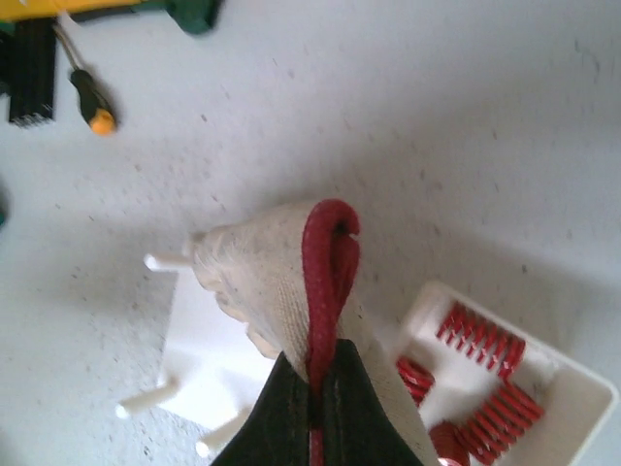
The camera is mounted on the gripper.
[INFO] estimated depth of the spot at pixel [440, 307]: 28.7 cm
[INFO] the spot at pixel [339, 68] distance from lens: 33.7 cm
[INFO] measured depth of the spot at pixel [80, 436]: 39.8 cm
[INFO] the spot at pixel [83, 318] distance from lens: 41.4 cm
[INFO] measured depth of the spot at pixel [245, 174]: 36.1 cm
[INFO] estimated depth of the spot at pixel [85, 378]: 40.4 cm
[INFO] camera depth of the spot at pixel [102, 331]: 40.3 cm
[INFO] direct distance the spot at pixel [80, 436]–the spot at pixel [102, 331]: 11.3 cm
